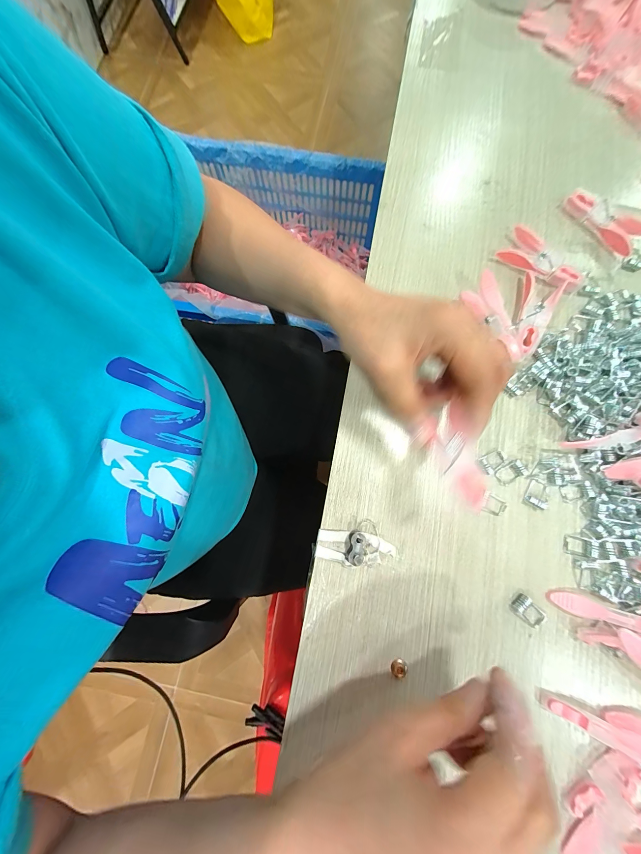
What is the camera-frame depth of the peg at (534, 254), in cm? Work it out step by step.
Edges: (500, 249), (579, 288)
Actual span across the line of sight ≈ 8.1 cm
Span in the image = √((579 − 500)² + (288 − 249)²) = 88 px
Focal length ≈ 290 px
Depth = focal length × actual span ÷ span in the image = 290 × 8.1 ÷ 88 = 26.7 cm
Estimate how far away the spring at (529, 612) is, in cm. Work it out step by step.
Edges: (512, 597), (541, 624)
Actual span across the line of sight ≈ 3.0 cm
Span in the image = √((541 − 512)² + (624 − 597)²) = 40 px
Depth = focal length × actual span ÷ span in the image = 290 × 3.0 ÷ 40 = 21.8 cm
